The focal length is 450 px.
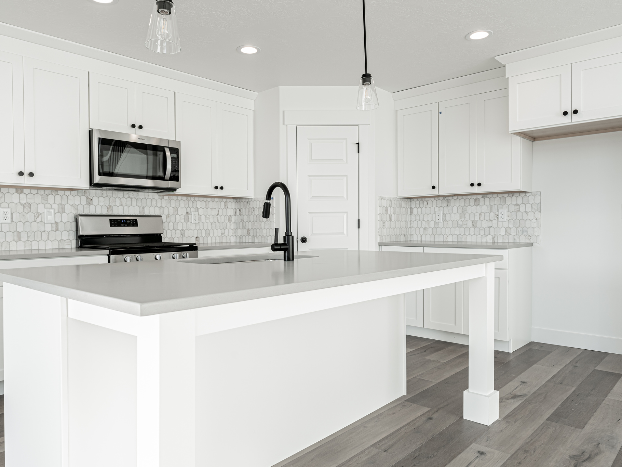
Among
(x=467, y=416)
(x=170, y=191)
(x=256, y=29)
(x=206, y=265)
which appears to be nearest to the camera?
(x=206, y=265)

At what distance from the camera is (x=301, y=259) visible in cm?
205

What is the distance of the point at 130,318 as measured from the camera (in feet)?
3.34

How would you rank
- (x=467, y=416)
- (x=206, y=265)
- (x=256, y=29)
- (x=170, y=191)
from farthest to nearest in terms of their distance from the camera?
(x=170, y=191) → (x=256, y=29) → (x=467, y=416) → (x=206, y=265)

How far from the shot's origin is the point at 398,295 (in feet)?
8.38

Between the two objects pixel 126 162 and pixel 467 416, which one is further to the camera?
pixel 126 162

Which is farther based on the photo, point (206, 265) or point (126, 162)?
point (126, 162)

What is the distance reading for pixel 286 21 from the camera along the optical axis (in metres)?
2.91

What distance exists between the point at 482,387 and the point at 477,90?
274 cm

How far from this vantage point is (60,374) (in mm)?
1269

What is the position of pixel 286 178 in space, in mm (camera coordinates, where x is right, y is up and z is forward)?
(-236, 523, 4256)

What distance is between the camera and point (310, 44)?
10.7 feet

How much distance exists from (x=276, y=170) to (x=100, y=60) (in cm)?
173

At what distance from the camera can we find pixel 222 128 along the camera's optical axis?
4.23 m

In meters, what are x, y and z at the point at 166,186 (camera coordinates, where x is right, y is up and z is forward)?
(-1.21, 0.39, 3.68)

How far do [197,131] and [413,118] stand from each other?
2.12 meters

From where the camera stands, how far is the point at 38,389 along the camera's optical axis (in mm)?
1375

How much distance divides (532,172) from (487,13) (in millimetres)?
1706

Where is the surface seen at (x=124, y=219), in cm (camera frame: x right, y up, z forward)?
(-155, 12, 366)

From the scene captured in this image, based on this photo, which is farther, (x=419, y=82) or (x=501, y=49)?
(x=419, y=82)

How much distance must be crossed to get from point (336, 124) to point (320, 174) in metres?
0.50

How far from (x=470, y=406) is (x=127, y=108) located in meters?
3.23

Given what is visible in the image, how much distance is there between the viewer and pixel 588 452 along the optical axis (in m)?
2.03
